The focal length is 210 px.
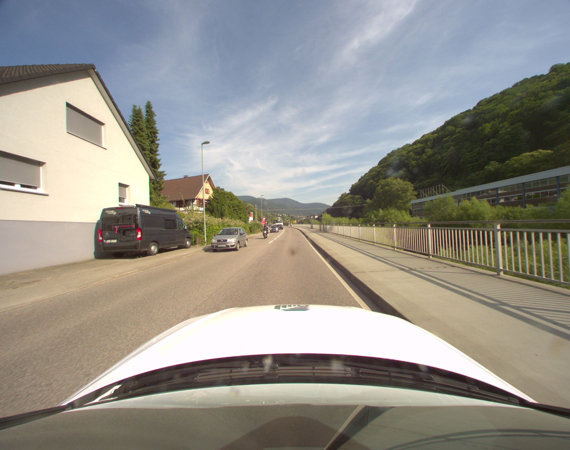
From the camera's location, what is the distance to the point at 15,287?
5437 millimetres

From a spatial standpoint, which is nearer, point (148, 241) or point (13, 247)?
point (13, 247)

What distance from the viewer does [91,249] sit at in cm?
1017

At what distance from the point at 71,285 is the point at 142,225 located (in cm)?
473

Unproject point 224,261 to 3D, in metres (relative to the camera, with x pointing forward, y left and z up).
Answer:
(9.07, 2.76, -1.59)

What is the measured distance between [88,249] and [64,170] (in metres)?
3.60

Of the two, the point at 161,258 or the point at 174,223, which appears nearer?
the point at 161,258

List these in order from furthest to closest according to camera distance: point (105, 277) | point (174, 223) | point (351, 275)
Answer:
point (174, 223), point (105, 277), point (351, 275)

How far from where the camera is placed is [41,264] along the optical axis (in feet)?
26.5

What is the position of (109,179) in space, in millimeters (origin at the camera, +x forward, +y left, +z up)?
(11342, 9536, 2313)

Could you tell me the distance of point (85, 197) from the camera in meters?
9.98

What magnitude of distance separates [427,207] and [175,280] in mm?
49810

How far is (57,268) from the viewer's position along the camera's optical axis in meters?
8.33

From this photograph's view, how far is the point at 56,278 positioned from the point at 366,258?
9855 mm

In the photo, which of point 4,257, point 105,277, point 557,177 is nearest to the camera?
point 105,277

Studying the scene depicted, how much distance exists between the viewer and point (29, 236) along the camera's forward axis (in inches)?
305

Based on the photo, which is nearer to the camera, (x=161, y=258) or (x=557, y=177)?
(x=161, y=258)

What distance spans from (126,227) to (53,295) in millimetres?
5332

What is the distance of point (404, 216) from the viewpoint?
202ft

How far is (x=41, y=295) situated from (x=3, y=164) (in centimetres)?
589

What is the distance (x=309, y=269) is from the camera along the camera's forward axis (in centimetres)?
718

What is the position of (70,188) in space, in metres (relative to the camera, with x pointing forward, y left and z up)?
(9.25, 9.49, 1.50)

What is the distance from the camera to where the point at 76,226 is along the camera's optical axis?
375 inches
